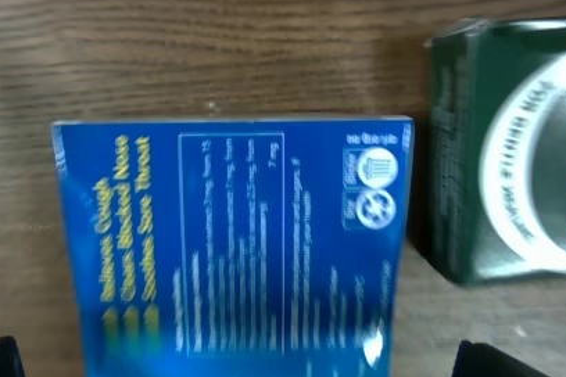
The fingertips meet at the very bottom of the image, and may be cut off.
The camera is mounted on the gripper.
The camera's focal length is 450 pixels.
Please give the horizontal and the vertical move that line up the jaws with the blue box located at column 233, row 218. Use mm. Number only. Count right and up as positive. [-3, +26]
